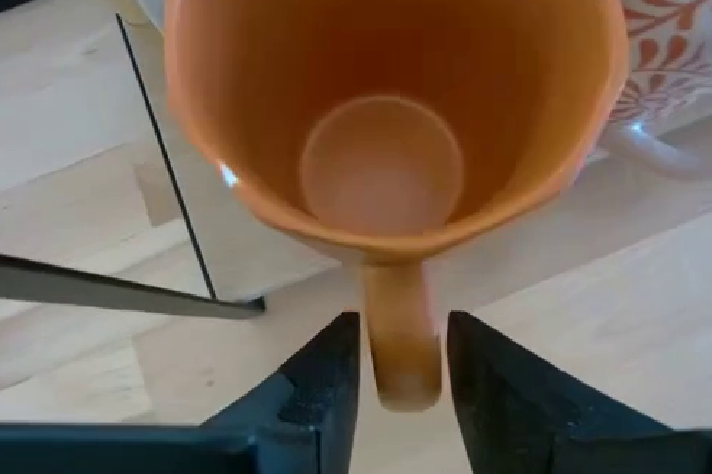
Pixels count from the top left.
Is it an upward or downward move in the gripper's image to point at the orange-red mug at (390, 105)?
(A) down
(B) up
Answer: (B)
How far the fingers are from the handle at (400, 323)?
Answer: 9 mm
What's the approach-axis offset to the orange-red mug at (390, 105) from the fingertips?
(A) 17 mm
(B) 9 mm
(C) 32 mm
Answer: (C)
